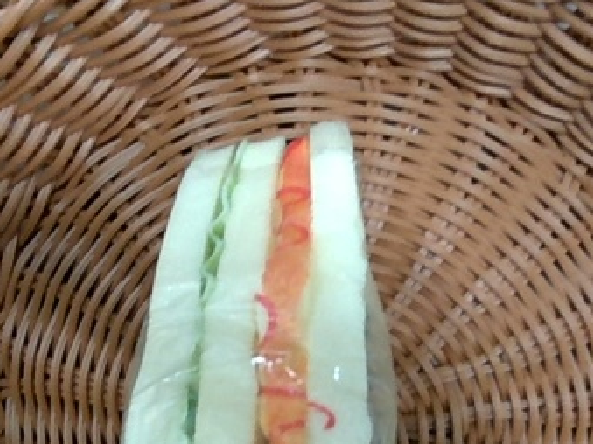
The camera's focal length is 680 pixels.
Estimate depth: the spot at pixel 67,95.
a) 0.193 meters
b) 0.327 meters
a) 0.193 meters
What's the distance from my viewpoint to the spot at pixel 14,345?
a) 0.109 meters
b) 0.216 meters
b) 0.216 meters
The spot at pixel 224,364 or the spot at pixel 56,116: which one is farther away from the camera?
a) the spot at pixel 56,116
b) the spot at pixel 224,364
a) the spot at pixel 56,116
